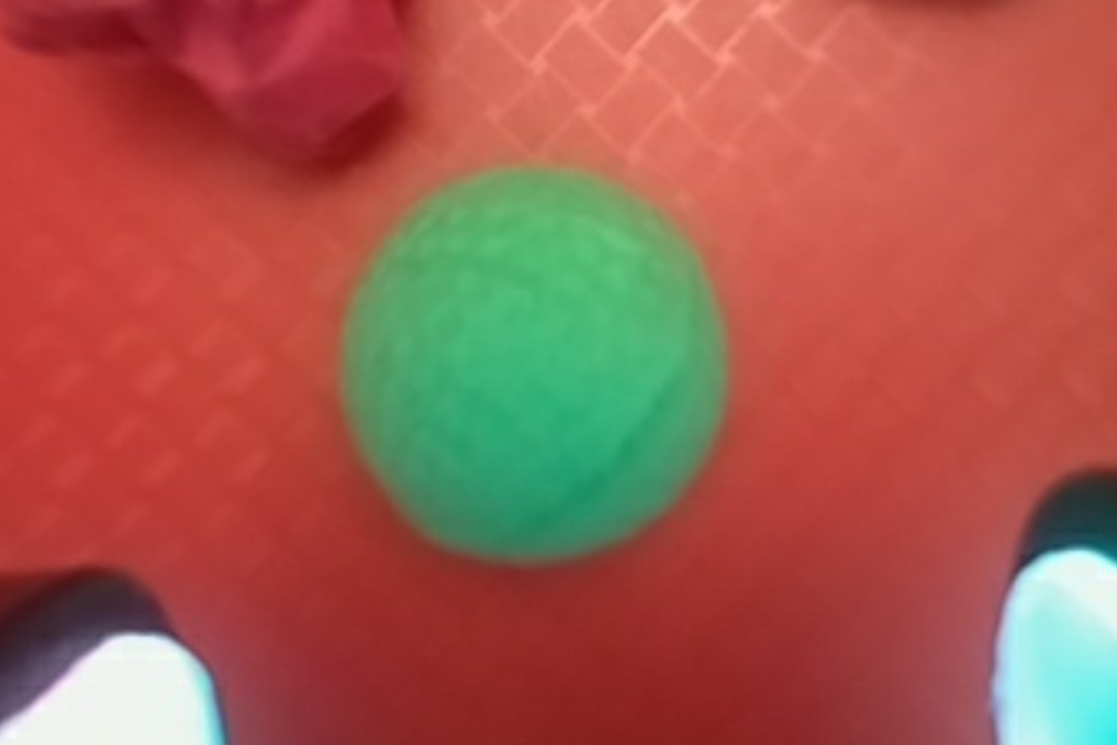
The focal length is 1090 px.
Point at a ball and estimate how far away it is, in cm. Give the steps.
Pixel: (538, 367)
Opposite edges: (535, 169), (535, 562)
Size in pixels = 562 - 169 = 393 px
True size ≈ 3.8 cm
Distance = focal length * true size / size in pixels = 1090 * 3.8 / 393 = 10.5 cm
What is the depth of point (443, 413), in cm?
9.9
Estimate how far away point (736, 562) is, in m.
0.14
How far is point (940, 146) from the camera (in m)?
0.14
